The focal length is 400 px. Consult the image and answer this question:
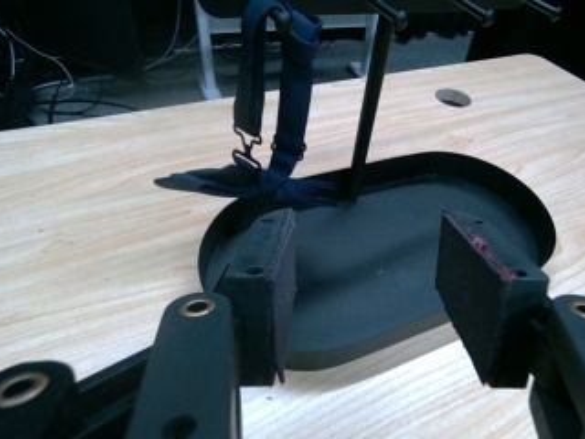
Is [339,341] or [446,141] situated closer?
[339,341]

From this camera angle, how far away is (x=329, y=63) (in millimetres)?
2026

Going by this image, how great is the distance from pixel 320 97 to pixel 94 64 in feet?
4.65

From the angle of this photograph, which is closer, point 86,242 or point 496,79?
point 86,242

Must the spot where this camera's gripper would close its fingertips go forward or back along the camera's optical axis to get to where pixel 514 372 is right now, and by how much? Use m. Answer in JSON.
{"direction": "back", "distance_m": 0.039}

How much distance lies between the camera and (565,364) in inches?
2.21

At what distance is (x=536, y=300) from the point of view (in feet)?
0.22

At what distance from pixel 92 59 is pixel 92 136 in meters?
1.38

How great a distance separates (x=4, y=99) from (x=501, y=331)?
1704 millimetres

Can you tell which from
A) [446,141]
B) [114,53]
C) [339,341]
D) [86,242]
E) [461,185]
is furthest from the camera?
[114,53]

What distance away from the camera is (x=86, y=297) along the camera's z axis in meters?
0.29

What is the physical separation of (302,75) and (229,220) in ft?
0.49

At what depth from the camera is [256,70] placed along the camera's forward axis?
0.20 metres

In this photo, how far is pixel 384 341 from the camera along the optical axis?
258mm

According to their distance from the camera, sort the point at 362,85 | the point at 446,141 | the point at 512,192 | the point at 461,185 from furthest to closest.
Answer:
1. the point at 362,85
2. the point at 446,141
3. the point at 461,185
4. the point at 512,192

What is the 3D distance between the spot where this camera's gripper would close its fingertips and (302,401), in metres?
0.17

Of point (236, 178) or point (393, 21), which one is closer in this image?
point (393, 21)

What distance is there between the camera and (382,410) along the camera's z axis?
241mm

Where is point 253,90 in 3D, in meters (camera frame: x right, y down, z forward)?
(-0.020, -0.066, 0.207)

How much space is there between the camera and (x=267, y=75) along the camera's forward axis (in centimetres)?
188.5

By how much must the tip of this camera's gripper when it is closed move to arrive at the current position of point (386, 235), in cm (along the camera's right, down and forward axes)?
(6.2, 0.6, 22.7)

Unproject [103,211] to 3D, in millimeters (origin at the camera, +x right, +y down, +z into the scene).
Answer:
(-160, -7, 353)

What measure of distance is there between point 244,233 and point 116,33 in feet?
4.58

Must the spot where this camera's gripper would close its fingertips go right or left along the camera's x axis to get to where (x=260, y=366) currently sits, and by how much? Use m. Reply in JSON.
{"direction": "left", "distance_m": 0.026}

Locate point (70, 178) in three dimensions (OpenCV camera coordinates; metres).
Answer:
(-0.201, -0.037, 0.380)

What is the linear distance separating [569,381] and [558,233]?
36.1cm

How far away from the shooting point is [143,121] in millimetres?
449
